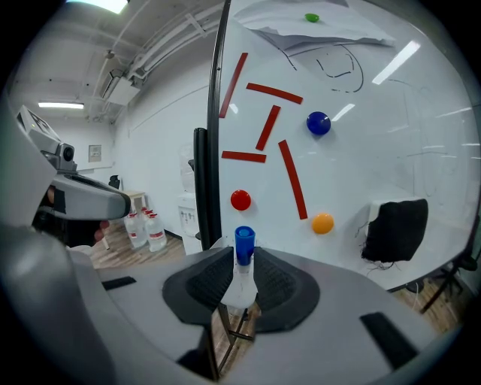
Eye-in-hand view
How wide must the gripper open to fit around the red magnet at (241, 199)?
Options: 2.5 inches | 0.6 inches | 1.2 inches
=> 1.2 inches
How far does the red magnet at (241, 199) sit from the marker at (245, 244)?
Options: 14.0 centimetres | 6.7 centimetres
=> 6.7 centimetres
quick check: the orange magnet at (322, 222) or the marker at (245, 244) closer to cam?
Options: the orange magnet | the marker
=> the marker
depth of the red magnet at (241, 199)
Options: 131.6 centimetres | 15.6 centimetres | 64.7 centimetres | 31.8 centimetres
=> 15.6 centimetres
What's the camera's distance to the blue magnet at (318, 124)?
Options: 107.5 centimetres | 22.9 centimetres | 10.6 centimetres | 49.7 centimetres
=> 10.6 centimetres
